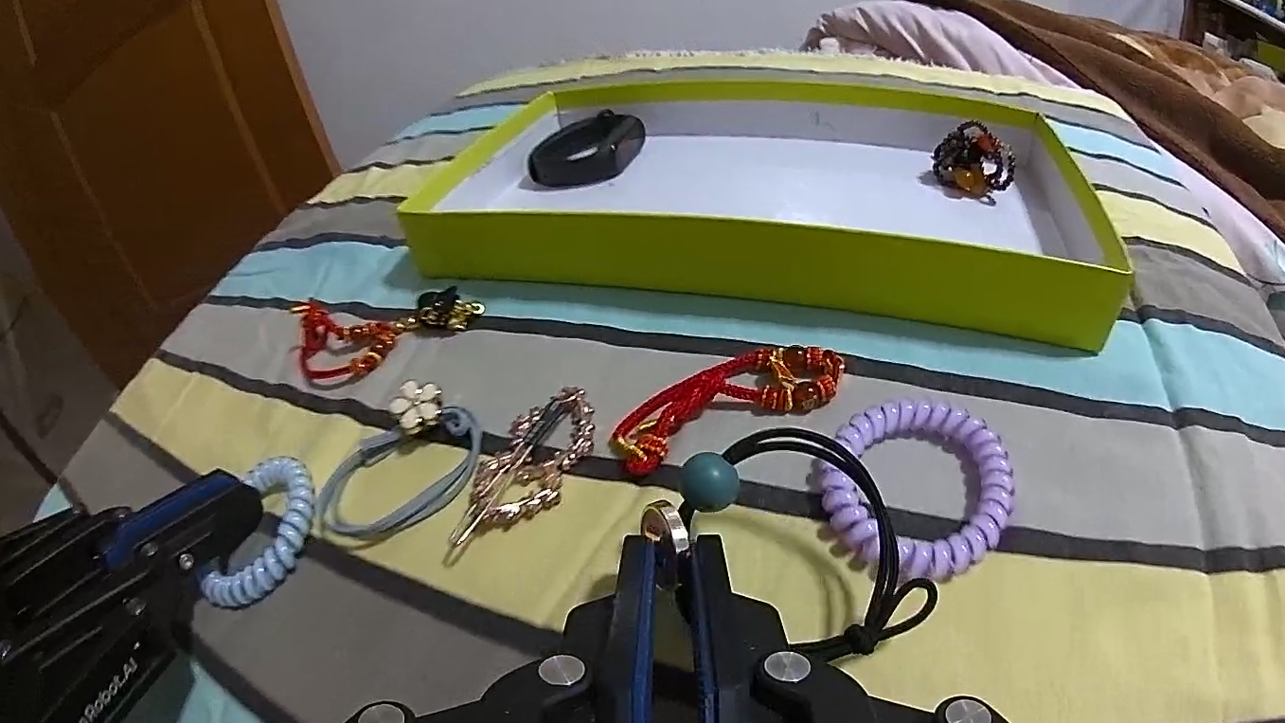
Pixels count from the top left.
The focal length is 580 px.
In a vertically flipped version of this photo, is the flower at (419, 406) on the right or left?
Left.
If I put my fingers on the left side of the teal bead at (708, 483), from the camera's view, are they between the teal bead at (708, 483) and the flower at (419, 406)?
Yes.
